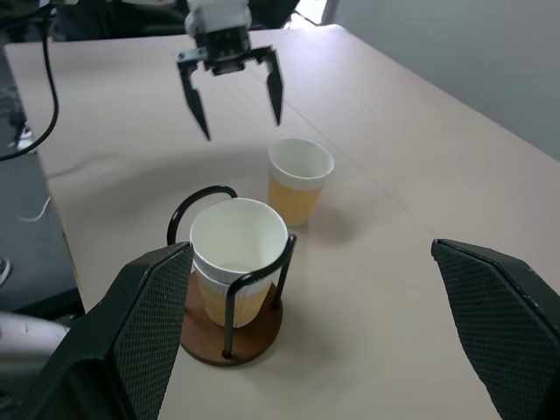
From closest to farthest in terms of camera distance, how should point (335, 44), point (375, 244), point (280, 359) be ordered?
point (280, 359)
point (375, 244)
point (335, 44)

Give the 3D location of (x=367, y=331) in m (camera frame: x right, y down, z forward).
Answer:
(0.088, 0.116, 0.329)

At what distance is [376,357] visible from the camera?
12.34 inches

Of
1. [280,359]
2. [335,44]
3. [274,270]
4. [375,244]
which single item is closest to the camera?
[274,270]

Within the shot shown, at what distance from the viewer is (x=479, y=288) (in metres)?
0.080

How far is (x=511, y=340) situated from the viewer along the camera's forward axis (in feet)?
0.226

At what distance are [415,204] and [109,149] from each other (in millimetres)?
421

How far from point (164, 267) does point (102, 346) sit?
25mm

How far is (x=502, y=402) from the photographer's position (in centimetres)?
7.2

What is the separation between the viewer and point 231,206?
27.9 cm

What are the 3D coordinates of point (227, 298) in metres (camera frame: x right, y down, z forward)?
(-0.031, 0.056, 0.220)

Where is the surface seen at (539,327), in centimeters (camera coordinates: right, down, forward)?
(4.8, 2.1, 6.2)

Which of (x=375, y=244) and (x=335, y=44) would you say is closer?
(x=375, y=244)

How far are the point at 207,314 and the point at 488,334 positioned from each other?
26.5cm

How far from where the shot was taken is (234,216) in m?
0.282

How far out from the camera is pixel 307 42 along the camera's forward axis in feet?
2.794

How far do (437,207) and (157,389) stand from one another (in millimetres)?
475

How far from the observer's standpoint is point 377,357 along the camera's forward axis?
314 millimetres

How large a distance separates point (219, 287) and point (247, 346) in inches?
3.19

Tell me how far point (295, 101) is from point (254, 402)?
1.648ft

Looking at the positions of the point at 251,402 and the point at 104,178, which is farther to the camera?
the point at 104,178

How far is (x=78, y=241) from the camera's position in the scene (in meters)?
0.356
